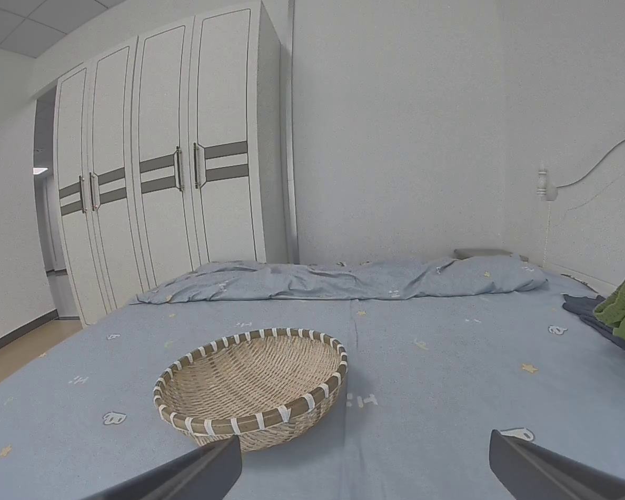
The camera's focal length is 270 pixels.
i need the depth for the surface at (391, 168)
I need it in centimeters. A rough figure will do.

Roughly 182 cm from the viewpoint.

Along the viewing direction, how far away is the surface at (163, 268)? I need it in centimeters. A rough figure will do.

It's roughly 157 cm from the lens.

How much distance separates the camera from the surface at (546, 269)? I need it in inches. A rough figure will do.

Maybe 45 in.

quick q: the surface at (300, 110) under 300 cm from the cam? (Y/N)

Y

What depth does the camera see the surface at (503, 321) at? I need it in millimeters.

It's 588 mm away.

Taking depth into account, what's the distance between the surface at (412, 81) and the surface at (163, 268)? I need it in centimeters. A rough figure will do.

The distance is about 202 cm.

